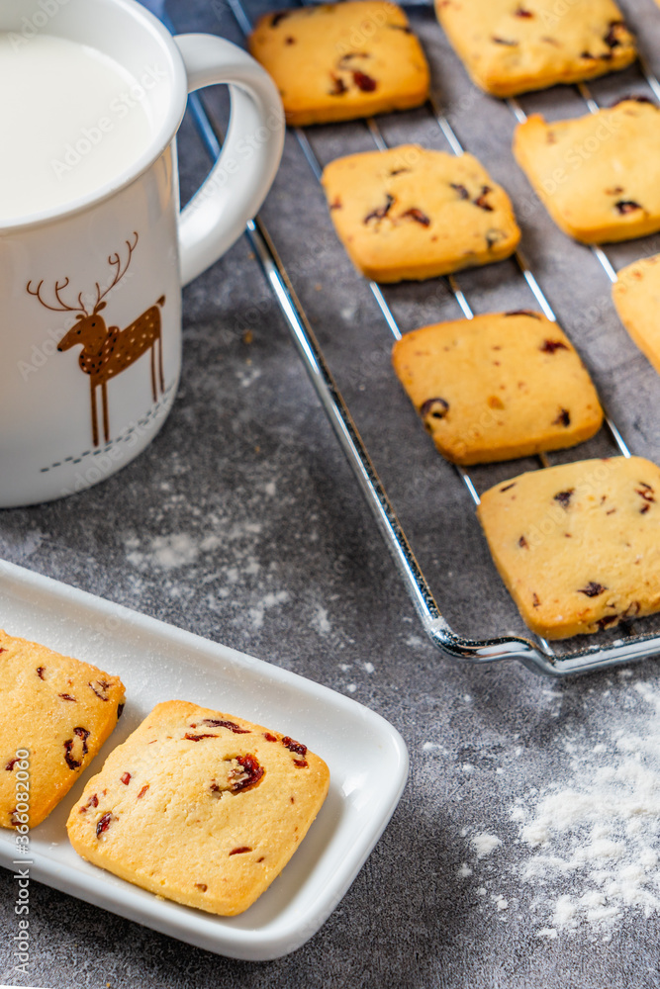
**Question:** How much depth separates the cookie with dried cranberry at (199, 807) from the mug handle at (235, 155)? (in inches) Number only.
**Answer:** 2.5

**Question:** How far away from the viewer does the surface at (508, 299) sit? (in inches) Number only.
**Answer:** 17.7

**Question:** What distance is the surface at (53, 473) from the camera at? (in inches) Number only.
**Answer:** 15.5

**Question:** What's the distance to the surface at (105, 348) from the camera position? (in inches) Number only.
**Answer:** 14.3

**Question:** the depth at the surface at (300, 577)? (in inches) Number only.
**Answer:** 15.9

**Question:** How far is the mug handle at (235, 155) from the cookie with dried cranberry at (199, 807)? (in inches) Number only.
**Answer:** 6.6

